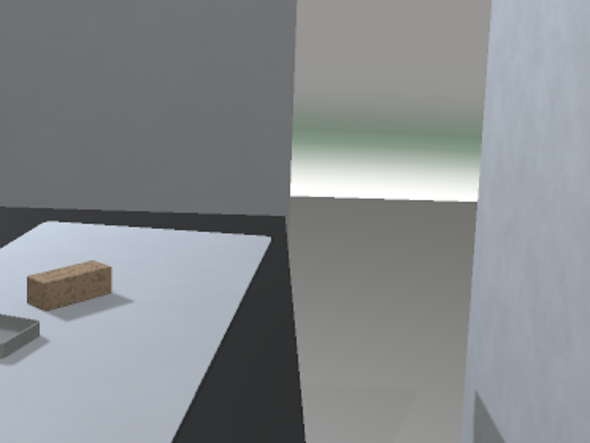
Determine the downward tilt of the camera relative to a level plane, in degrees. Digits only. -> 14
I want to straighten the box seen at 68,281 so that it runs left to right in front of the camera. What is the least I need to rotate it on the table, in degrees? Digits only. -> 51
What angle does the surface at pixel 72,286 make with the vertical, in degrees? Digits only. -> 1
